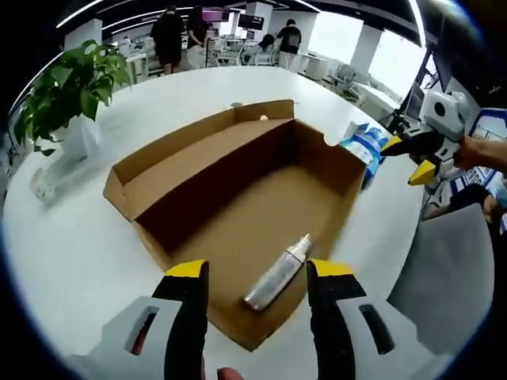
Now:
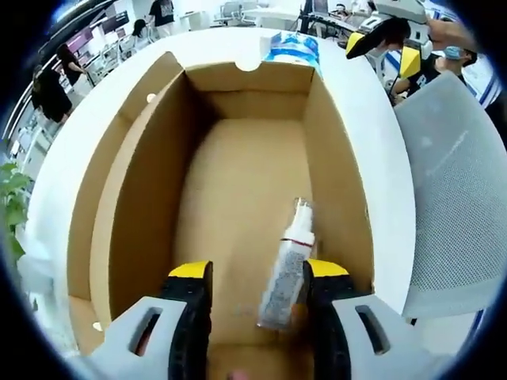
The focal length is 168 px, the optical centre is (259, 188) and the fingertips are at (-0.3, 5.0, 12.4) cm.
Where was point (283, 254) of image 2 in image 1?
[283, 260]
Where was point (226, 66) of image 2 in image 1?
[318, 134]
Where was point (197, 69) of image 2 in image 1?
[301, 124]
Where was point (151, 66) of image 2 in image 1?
[275, 101]
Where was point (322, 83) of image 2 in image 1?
[365, 180]
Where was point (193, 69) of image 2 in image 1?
[299, 122]
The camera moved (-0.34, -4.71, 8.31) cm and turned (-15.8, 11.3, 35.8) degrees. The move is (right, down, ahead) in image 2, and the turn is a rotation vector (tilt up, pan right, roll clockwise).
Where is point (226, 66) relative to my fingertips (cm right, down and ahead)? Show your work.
Same point in image 1: (318, 134)
Lens distortion: too large to triangulate
Estimated depth: about 14.4 cm
Right of the camera: about -3.6 cm
Down from the camera: about -13.4 cm
Offset = (right, down, depth) - fingertips = (-3.6, -13.4, 14.4) - (-0.3, 5.0, 12.4) = (-3.3, -18.4, 2.0) cm
Between the fingers? no
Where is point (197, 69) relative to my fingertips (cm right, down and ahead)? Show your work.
Same point in image 1: (301, 124)
Lens distortion: too large to triangulate
Estimated depth: about 14.3 cm
Right of the camera: about -7.0 cm
Down from the camera: about -13.5 cm
Offset = (right, down, depth) - fingertips = (-7.0, -13.5, 14.3) - (-0.3, 5.0, 12.4) = (-6.7, -18.5, 1.9) cm
Between the fingers? no
